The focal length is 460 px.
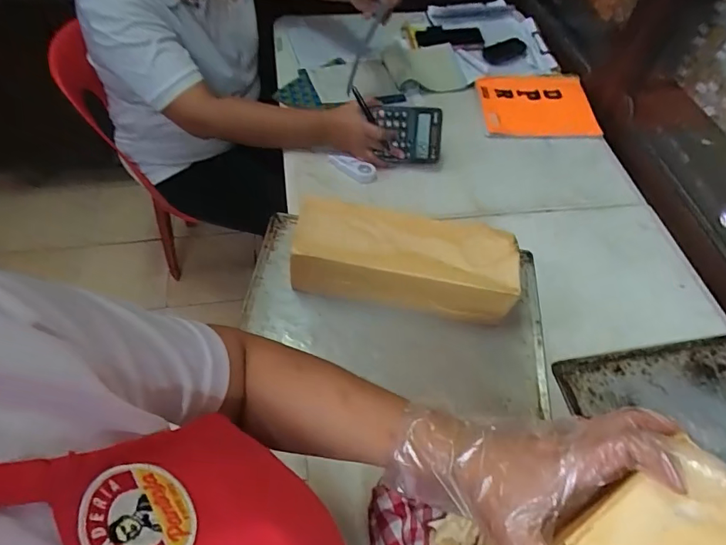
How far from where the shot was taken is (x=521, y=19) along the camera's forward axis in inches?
45.95

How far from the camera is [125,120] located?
0.94 meters

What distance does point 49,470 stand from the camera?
0.18 meters

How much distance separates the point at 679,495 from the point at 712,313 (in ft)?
1.98

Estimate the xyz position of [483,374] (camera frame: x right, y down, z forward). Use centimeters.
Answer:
(17.5, 14.8, 66.7)

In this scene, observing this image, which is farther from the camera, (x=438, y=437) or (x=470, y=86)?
(x=470, y=86)

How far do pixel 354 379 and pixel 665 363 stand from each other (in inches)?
21.50

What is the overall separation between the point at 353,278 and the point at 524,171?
460 millimetres

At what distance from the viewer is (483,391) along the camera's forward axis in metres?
0.66

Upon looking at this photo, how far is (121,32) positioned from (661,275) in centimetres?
97.2

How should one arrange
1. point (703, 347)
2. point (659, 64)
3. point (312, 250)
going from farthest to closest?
point (659, 64) > point (703, 347) > point (312, 250)

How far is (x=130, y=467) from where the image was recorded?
0.21 meters

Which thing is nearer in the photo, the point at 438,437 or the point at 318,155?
the point at 438,437

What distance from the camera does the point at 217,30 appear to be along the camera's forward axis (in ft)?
2.84

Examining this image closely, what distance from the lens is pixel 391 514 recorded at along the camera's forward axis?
462mm

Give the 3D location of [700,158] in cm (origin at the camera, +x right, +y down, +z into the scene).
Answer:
(63.7, -21.6, 87.0)

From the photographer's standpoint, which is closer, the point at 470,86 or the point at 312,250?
the point at 312,250

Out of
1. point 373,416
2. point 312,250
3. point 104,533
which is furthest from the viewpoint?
point 312,250

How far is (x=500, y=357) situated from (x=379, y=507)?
0.30m

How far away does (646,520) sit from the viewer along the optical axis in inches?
10.36

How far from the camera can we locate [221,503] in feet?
0.75

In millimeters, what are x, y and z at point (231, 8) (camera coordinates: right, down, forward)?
(-240, -482, 841)

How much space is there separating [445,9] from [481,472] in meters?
1.08
